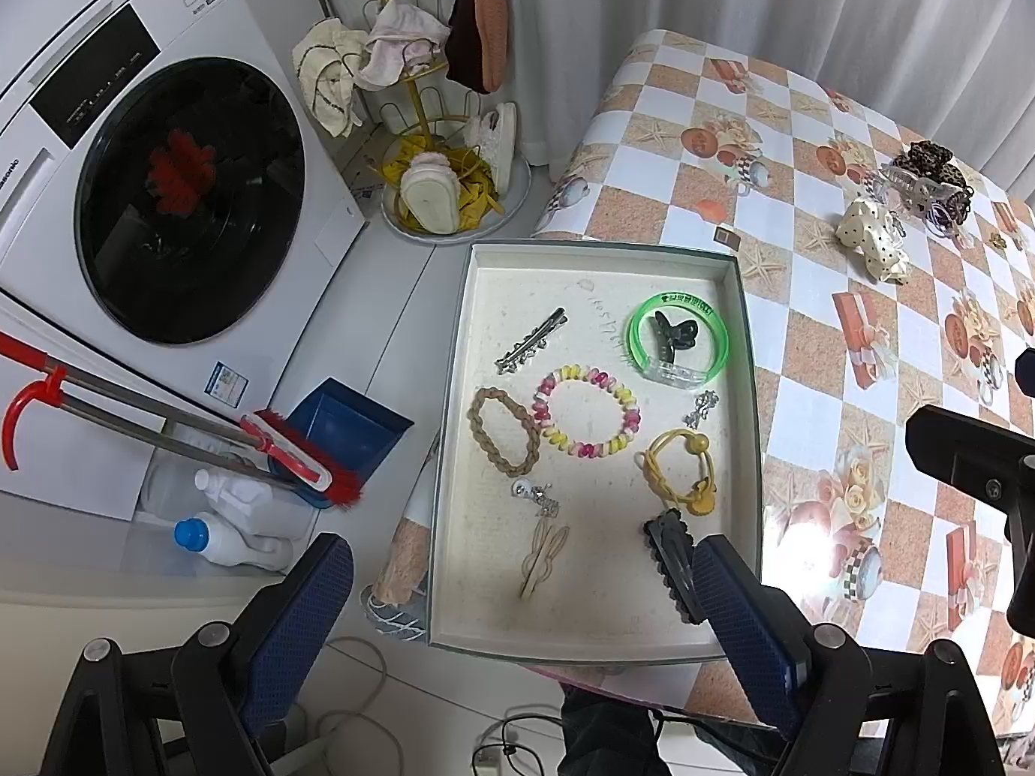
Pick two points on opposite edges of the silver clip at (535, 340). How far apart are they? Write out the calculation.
Physical size ≈ 6.7 cm
Edge pixels: (498, 372), (566, 315)
Apparent size = √((566 - 498)² + (372 - 315)²) = 89 px
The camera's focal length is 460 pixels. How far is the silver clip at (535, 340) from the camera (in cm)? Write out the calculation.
Depth = focal length × physical size / apparent size = 460 × 6.7 / 89 = 34.6 cm
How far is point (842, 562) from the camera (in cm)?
28.2
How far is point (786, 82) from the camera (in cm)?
45.1
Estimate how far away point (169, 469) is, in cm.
70.3
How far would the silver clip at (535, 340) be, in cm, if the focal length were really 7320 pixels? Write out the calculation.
Depth = focal length × physical size / apparent size = 7320 × 6.7 / 89 = 551.1 cm
